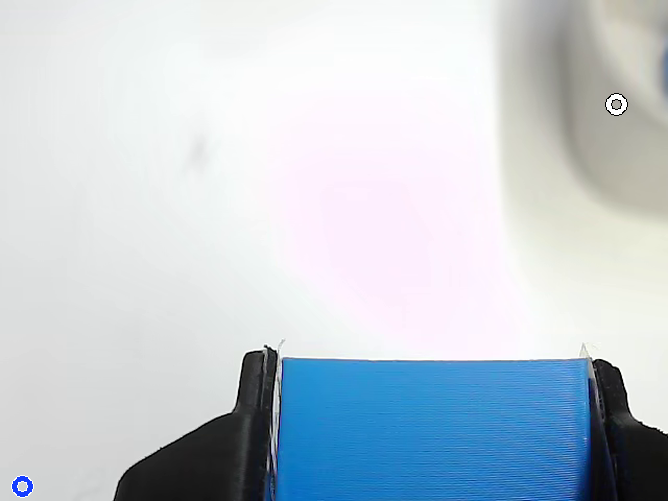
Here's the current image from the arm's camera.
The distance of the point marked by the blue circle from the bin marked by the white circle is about 40 cm.
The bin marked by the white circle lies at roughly 41 cm from the camera.
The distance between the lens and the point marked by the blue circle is 30 cm.
